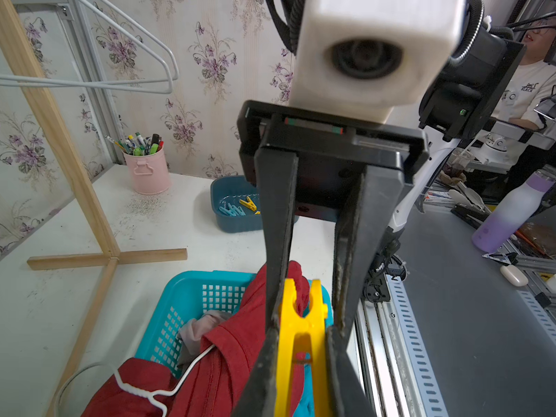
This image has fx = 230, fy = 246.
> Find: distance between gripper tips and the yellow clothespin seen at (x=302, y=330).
0.8 centimetres
